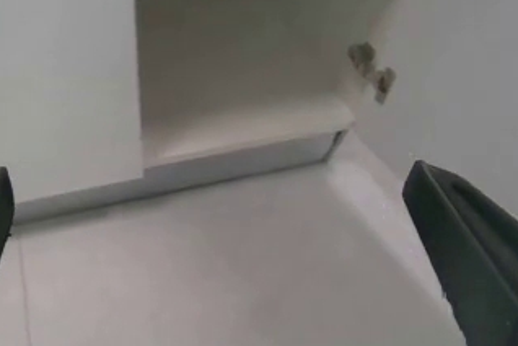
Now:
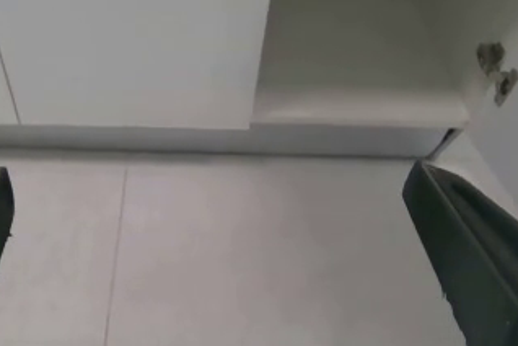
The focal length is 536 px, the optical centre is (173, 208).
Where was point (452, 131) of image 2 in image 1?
[340, 133]
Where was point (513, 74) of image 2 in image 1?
[389, 72]
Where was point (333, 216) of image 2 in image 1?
[246, 246]
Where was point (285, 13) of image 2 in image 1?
[151, 41]
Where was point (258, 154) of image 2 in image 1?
[155, 195]
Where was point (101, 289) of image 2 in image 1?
out of view
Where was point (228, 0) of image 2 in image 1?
[89, 55]
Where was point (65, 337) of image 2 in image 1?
out of view
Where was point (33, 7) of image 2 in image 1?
out of view
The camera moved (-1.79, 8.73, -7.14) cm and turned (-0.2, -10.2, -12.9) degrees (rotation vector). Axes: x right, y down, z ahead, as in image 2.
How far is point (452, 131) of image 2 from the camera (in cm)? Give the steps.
In image 1: (340, 133)
Lens distortion: small
Without the rotation = (340, 133) rotated by (0.2, 10.2, 12.9) degrees = (466, 179)
Disparity in y = 179 - 131 = 48 px
Pixels from centre = 179 - 208 = -29 px
Depth = (focal length · move down - pixels from centre · move ahead) / disparity = (536 · 8.73 - (-29) · (-7.14)) / 48 = (4679.28 - 207.06) / 48 = 4472.22 / 48 = 93.2 cm
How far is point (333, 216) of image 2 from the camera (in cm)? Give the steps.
In image 1: (246, 246)
Lens distortion: small
Without the rotation = (246, 246) rotated by (0.2, 10.2, 12.9) degrees = (335, 273)
Disparity in y = 273 - 216 = 57 px
Pixels from centre = 273 - 208 = 65 px
Depth = (focal length · move down - pixels from centre · move ahead) / disparity = (536 · 8.73 - 65 · (-7.14)) / 57 = (4679.28 - (-464.1)) / 57 = 5143.38 / 57 = 90.2 cm
